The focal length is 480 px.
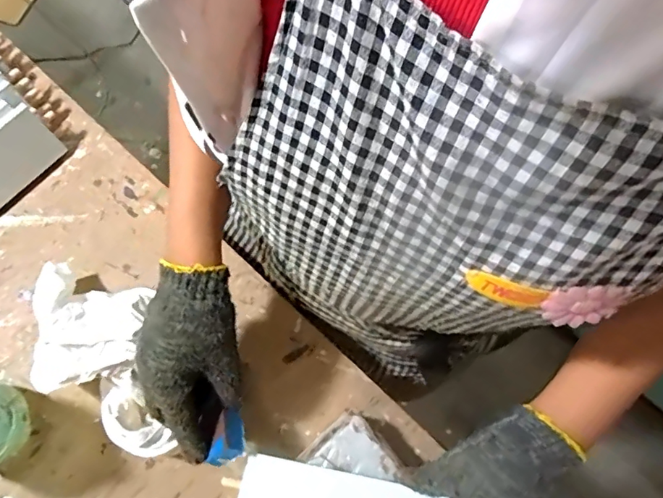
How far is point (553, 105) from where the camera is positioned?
0.589ft

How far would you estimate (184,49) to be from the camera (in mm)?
224

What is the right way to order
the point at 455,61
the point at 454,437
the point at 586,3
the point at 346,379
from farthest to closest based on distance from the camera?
the point at 454,437 → the point at 346,379 → the point at 455,61 → the point at 586,3

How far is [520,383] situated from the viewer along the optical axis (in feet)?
4.188

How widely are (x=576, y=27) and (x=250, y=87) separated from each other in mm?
164

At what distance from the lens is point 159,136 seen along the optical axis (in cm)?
145.9

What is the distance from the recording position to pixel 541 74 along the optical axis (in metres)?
0.184

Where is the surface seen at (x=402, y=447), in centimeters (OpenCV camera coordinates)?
(7.3, 20.7, 50.7)

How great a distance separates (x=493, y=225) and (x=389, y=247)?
64mm

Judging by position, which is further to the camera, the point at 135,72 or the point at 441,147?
the point at 135,72

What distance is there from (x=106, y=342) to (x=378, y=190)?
307 millimetres

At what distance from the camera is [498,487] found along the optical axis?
1.193 ft

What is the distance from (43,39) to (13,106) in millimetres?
1351

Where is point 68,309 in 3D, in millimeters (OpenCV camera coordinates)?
(-242, 56, 429)

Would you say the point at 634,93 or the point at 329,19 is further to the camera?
the point at 329,19

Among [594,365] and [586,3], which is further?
[594,365]

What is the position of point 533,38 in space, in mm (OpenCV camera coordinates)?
(70, -73, 175)

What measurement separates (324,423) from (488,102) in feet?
1.282

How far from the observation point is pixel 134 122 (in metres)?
1.508

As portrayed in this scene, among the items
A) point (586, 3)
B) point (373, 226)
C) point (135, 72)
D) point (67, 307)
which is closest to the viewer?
point (586, 3)

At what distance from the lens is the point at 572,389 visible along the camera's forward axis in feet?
1.259

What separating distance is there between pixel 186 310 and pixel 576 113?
0.284m

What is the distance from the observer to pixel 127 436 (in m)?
0.410
